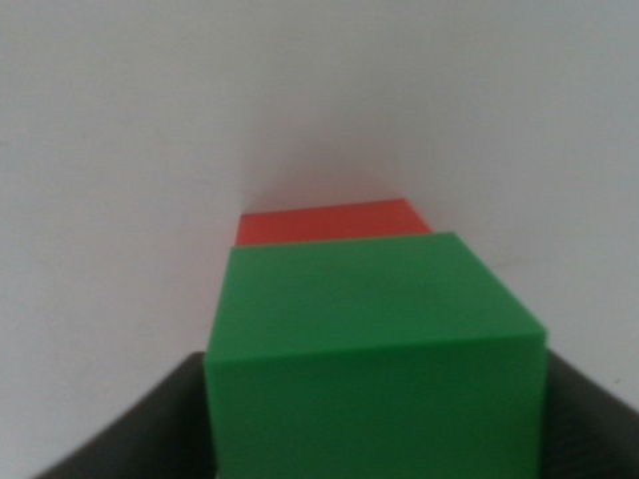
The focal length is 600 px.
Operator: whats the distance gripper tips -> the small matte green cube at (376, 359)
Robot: It's 2 centimeters.
